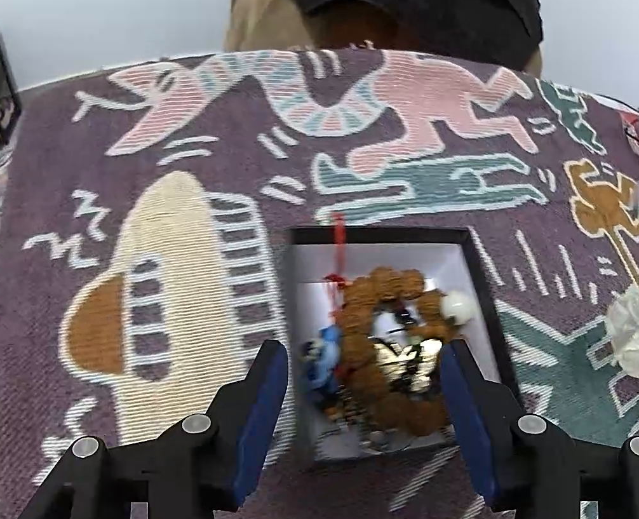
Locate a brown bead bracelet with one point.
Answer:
(390, 289)

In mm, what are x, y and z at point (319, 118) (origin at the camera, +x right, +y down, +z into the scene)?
(-1, -126, 336)

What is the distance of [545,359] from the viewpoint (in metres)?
0.238

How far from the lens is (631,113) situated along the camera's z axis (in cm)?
51.4

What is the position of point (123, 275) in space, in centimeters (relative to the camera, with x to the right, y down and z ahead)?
(-12.7, 1.1, 23.0)

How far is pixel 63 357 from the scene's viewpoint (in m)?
0.194

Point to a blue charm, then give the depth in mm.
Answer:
(322, 359), 187 mm

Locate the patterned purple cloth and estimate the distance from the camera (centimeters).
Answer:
(206, 162), 29.0 centimeters

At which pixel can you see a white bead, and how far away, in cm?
(458, 306), 20.0 cm

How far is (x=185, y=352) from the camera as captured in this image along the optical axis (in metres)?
0.211

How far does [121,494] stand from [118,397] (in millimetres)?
143

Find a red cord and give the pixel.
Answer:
(338,251)

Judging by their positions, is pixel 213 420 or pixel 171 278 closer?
pixel 213 420

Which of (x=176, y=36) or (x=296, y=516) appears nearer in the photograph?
(x=296, y=516)

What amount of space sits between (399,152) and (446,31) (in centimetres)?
33.5

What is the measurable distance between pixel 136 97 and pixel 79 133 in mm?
61

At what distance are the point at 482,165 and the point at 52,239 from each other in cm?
36.7

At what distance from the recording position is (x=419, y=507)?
18.0 cm

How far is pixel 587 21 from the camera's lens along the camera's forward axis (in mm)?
778

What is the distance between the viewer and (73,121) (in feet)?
0.931

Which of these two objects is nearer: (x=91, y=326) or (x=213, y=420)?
(x=213, y=420)

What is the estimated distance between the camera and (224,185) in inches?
11.02
